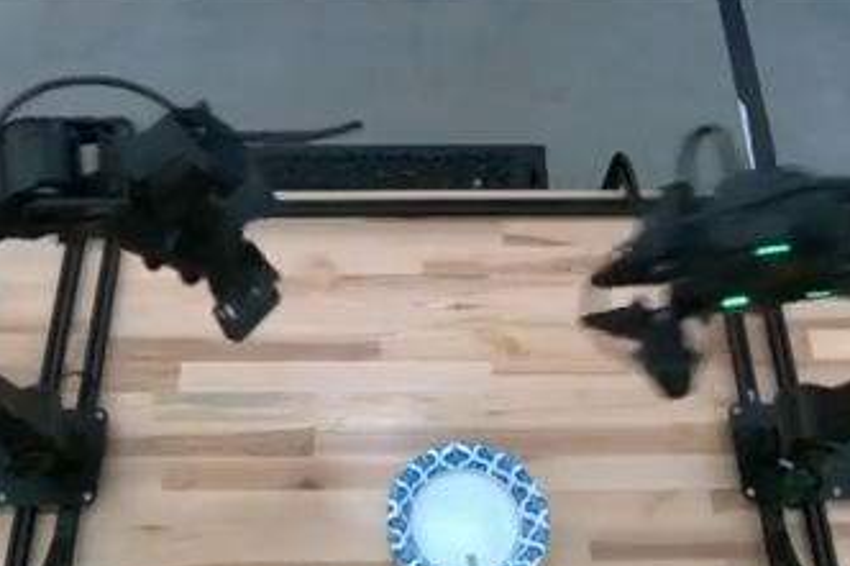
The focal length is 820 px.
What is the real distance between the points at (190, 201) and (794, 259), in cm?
42.7
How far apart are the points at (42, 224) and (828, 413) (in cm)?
78.7
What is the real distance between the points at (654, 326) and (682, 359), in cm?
3.4
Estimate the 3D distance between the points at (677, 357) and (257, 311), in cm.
32.7
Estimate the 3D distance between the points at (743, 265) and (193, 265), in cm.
43.2
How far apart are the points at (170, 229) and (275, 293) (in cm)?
9.4
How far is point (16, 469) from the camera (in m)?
0.925
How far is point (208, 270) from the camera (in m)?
0.682
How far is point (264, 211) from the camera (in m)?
0.673
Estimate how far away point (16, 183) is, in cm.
53.3
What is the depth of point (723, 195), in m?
0.558
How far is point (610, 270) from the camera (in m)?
0.722
